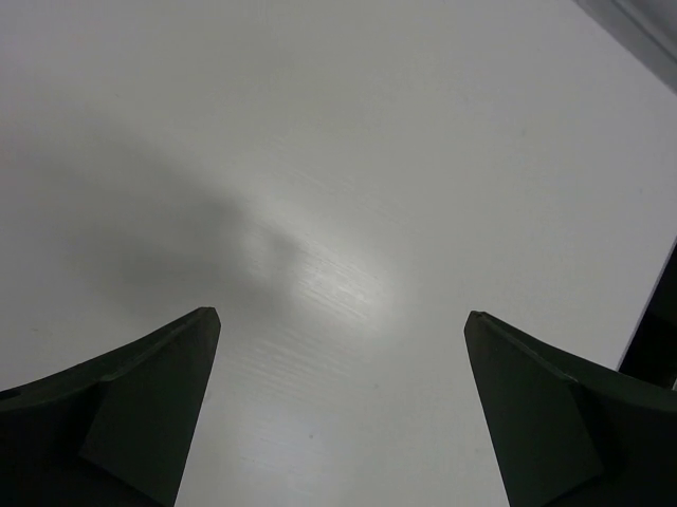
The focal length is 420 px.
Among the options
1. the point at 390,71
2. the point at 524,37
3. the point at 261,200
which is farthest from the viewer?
the point at 524,37

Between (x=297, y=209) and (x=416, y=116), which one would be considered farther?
(x=416, y=116)

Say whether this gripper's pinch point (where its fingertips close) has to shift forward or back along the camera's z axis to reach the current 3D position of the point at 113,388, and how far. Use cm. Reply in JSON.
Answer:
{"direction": "back", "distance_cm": 6.7}

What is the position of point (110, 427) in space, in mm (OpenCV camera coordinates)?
(-46, 33, 81)

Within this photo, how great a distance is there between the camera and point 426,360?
0.37 metres

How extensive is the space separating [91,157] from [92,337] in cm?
12.6

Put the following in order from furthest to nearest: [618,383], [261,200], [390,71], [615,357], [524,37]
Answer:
1. [615,357]
2. [524,37]
3. [390,71]
4. [261,200]
5. [618,383]

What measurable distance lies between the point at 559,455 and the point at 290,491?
0.31m

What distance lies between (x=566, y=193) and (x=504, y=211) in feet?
0.24

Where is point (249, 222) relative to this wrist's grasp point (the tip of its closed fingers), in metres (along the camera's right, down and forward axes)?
(-0.071, -0.049, 0.167)

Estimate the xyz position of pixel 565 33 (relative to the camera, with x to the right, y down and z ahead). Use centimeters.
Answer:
(20.4, -21.1, 38.4)

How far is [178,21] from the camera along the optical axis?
0.29 m

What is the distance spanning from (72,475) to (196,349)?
0.06 metres

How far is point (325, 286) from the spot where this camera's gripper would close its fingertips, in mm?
188

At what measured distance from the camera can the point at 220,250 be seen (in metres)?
0.31

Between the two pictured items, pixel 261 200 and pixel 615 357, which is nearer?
pixel 261 200

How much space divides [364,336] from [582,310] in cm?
22.9

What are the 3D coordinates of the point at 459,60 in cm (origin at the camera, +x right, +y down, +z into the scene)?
(9.7, -17.1, 35.6)

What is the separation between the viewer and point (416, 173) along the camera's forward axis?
351mm

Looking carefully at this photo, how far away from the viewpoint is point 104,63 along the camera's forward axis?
0.28 m

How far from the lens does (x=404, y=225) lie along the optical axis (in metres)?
0.35

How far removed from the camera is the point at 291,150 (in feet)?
1.05

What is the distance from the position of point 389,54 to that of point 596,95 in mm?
215

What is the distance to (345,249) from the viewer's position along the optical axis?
0.34m

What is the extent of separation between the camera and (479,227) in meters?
0.37

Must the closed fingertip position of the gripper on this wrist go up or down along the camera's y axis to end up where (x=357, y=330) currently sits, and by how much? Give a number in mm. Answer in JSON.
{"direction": "down", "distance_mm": 38}

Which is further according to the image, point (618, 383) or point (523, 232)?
point (523, 232)
